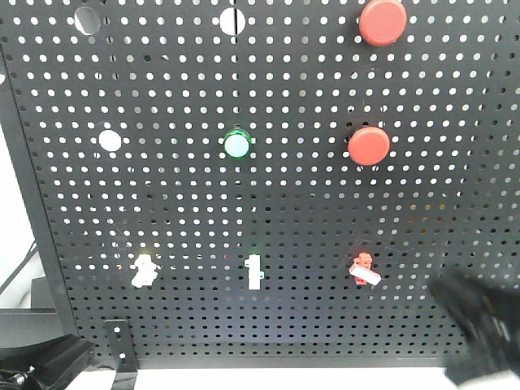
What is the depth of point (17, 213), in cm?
133.4
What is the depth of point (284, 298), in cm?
49.1
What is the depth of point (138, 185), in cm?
42.1
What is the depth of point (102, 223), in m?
0.448
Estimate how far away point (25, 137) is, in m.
0.400
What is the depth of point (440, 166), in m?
0.417
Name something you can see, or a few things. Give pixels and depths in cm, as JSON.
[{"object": "green round push button", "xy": [237, 144], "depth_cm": 38.9}]
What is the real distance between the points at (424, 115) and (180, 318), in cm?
37.1
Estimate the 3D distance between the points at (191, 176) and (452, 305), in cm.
27.9
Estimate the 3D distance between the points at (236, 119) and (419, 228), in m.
0.240
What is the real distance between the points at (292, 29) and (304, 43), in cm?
1.6
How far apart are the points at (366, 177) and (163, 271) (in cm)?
25.6
